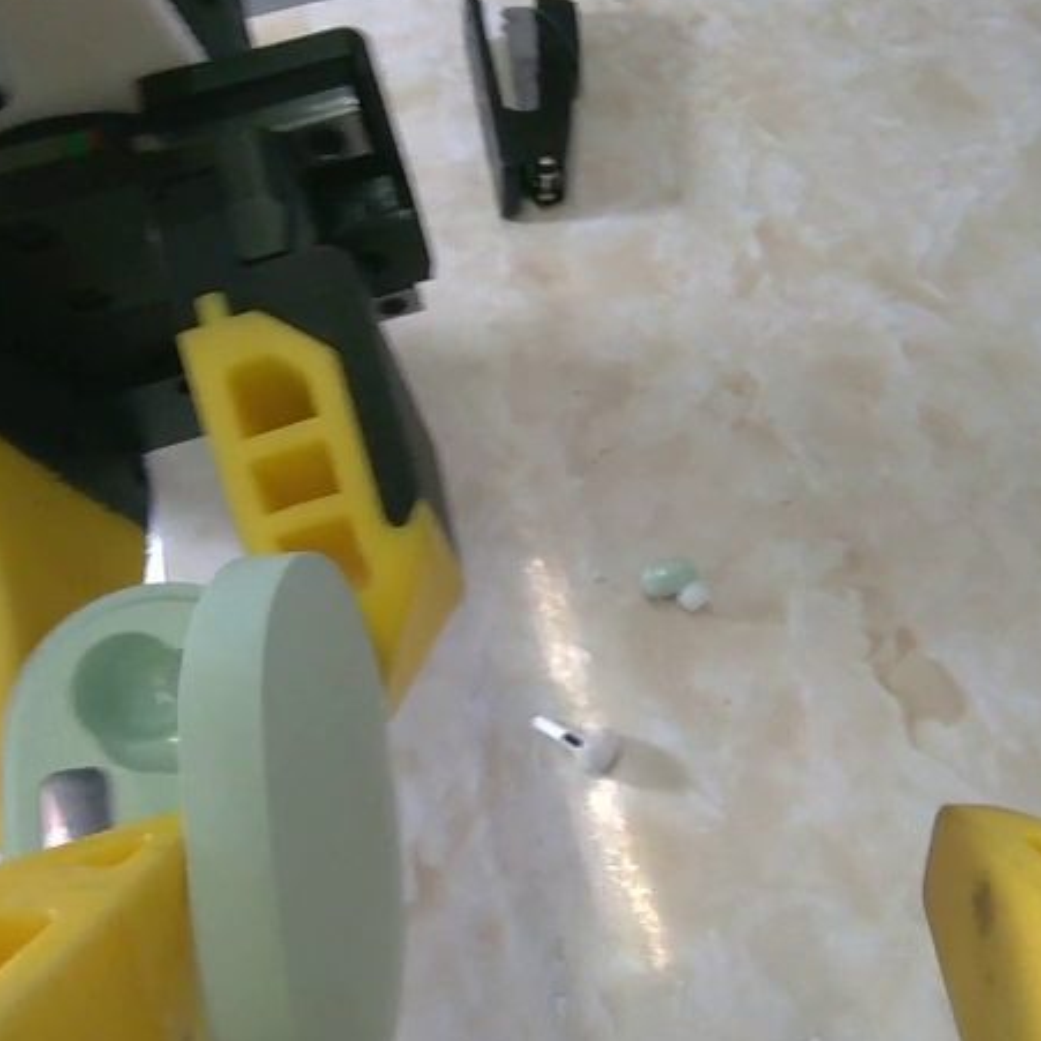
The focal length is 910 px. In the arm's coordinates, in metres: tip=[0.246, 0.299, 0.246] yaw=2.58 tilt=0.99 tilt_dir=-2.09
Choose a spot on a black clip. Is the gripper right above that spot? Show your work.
Black clip: pixel (529, 132)
Where the gripper would land: (638, 989)
Error right in the picture ≈ -0.039 m
Error up in the picture ≈ 0.378 m
Picture right, in the arm's axes = (cos(yaw), sin(yaw)) = (cos(2.58), sin(2.58)) = (-0.846, 0.533)
Picture up, in the arm's axes = (-sin(yaw), cos(yaw)) = (-0.533, -0.846)
Move = error right * picture right + error up * picture up = -0.039 * (-0.846, 0.533) + 0.378 * (-0.533, -0.846) = (-0.168, -0.341) m
Goal = tip + move = (0.246, 0.299) + (-0.168, -0.341) = (0.078, -0.042) m
Distance to move = sqrt((-0.168)^2 + (-0.341)^2) = 0.380 m
Lined up (within 0.02 m)? 0.380 >= 0.02, so no
